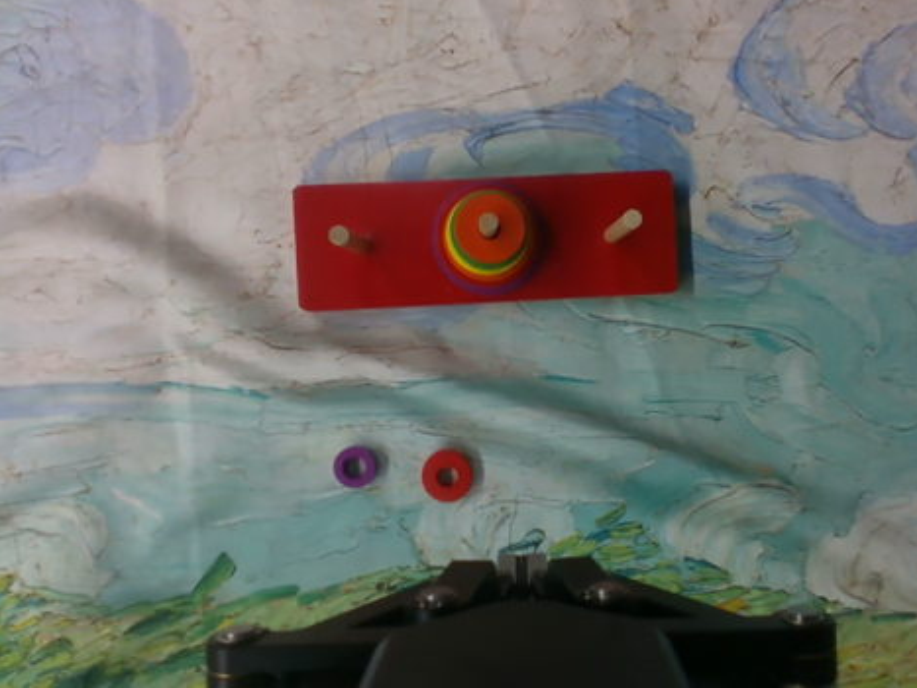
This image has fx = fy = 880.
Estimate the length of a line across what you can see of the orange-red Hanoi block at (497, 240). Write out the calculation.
Real size ≈ 17.8 cm
Edge pixels: (298, 249), (676, 232)
Size in the image = √((676 − 298)² + (249 − 232)²) = 378 px
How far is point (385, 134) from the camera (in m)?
0.427
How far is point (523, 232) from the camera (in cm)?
37.3
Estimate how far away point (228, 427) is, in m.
0.419
